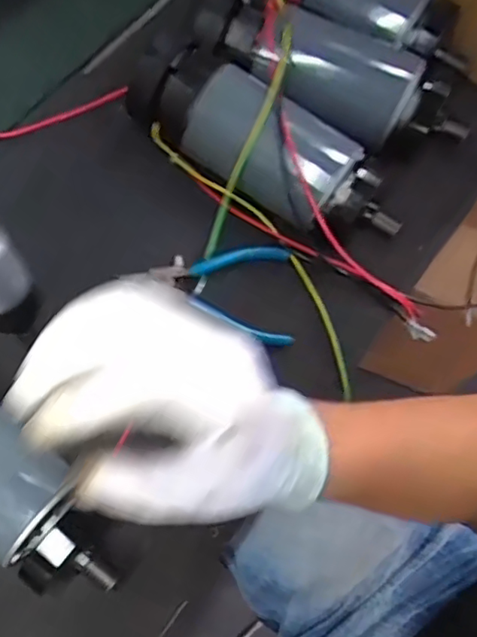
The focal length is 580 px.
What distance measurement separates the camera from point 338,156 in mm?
473

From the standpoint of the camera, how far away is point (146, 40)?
1.586ft

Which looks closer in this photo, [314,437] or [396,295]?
[314,437]

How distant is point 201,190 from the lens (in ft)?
1.665

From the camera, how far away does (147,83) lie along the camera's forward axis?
512mm

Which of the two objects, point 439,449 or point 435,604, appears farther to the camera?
point 435,604

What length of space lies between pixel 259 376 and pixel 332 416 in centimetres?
10.0

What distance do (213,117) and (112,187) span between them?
0.341 feet

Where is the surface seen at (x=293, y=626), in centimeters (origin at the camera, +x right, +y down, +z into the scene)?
(5.3, 29.5, 53.2)

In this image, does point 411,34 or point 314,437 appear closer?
point 314,437

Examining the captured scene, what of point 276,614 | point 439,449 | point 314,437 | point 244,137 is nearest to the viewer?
point 314,437

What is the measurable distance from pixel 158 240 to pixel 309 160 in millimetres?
146

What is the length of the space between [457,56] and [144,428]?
49.5 cm

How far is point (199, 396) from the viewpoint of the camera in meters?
0.227

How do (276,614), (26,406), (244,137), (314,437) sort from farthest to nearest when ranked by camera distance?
(276,614) → (244,137) → (314,437) → (26,406)

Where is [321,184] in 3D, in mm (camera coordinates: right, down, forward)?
(59, -97, 469)

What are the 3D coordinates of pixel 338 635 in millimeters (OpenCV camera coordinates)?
(90, 290, 511)

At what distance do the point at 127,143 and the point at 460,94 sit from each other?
0.319 m

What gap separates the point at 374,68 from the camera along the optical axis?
1.711ft

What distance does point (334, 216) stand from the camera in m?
0.465

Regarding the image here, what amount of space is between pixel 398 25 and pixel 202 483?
47.0cm

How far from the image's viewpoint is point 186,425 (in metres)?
0.215

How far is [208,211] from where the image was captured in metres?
0.513
